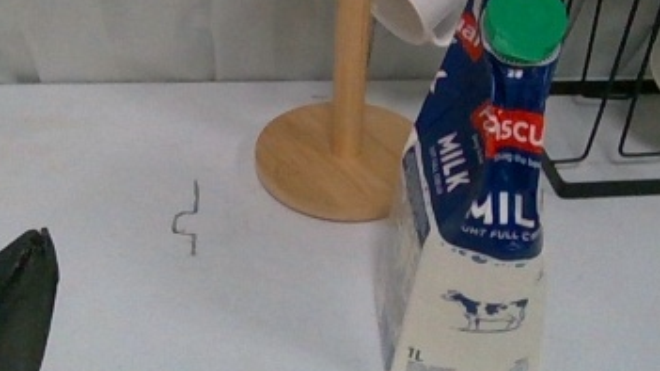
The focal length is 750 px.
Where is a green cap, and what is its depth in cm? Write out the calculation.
Position in the image: (525, 12)
Edge pixels: (484, 21), (566, 21)
Size in the image = 566 - 484 = 82 px
Real size ~ 2.9 cm
Distance from the camera = focal length * real size / size in the image = 750 * 2.9 / 82 = 26.5 cm
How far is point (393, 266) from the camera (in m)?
0.388
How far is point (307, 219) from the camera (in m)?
0.478
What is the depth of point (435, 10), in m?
0.454
